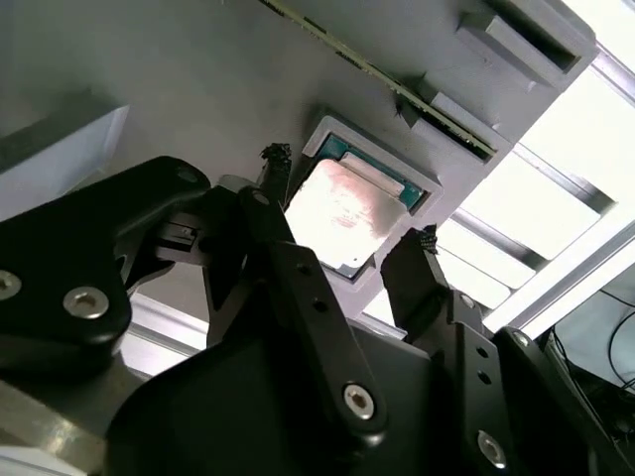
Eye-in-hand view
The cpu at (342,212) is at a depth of 16 centimetres.
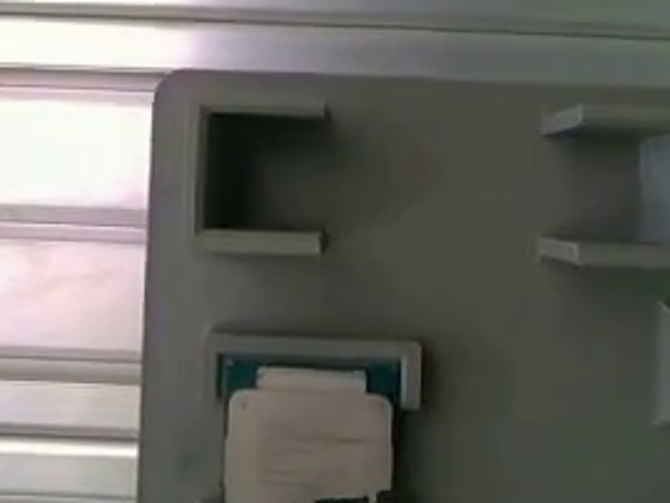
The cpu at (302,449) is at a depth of 26 centimetres.
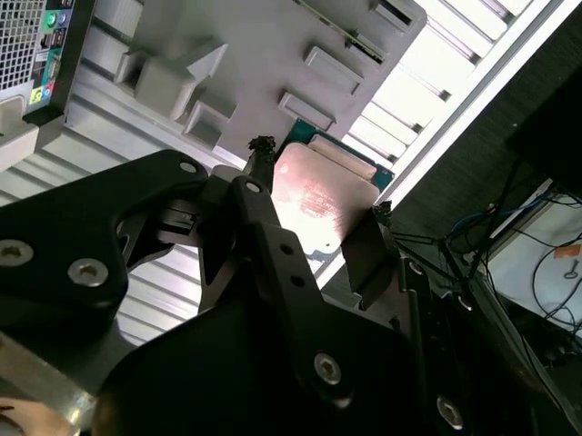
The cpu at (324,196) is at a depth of 14 centimetres.
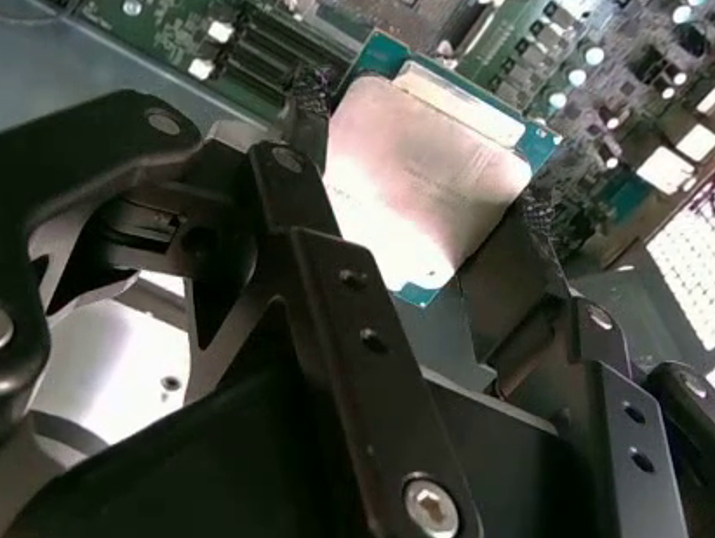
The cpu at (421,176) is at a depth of 14 centimetres.
